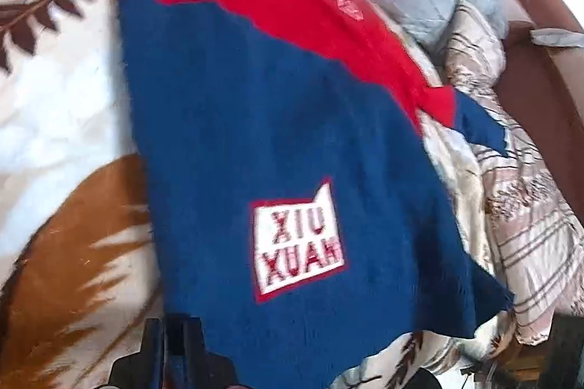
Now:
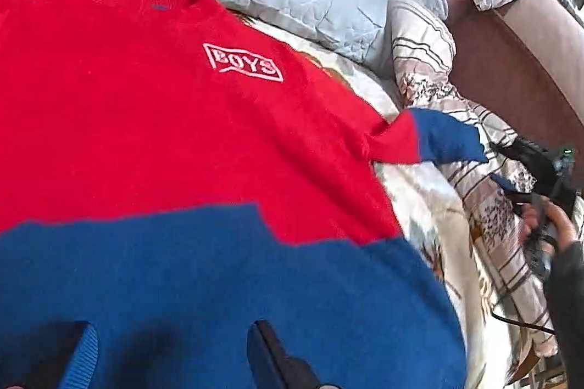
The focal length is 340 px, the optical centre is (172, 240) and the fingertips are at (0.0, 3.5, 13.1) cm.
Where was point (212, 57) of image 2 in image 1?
out of view
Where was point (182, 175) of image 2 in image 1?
[297, 30]
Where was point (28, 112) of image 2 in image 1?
out of view
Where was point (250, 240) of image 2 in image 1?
[339, 84]
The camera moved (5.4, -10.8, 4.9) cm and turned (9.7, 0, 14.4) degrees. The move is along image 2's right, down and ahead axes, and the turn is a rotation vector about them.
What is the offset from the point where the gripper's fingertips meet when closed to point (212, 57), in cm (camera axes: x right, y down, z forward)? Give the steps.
Same point in image 1: out of view, so can't triangulate
Estimated depth: about 28.1 cm
Right of the camera: about 3.8 cm
Down from the camera: about -17.0 cm
From the fingertips = (right, down, depth) - fingertips = (3.8, -17.0, 28.1) - (0.0, 3.5, 13.1) = (3.8, -20.5, 15.0) cm
Between the fingers? no
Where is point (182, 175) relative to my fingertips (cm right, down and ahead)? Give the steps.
Same point in image 1: (297, 30)
Lens distortion: too large to triangulate
Estimated depth: about 19.8 cm
Right of the camera = (x - centre x) * depth / focal length = (182 - 172) * 19.8 / 340 = 0.6 cm
Down from the camera = (y - centre y) * depth / focal length = (175 - 240) * 19.8 / 340 = -3.8 cm
From the fingertips = (right, down, depth) - fingertips = (0.6, -3.8, 19.8) - (0.0, 3.5, 13.1) = (0.6, -7.3, 6.7) cm
Between the fingers? no
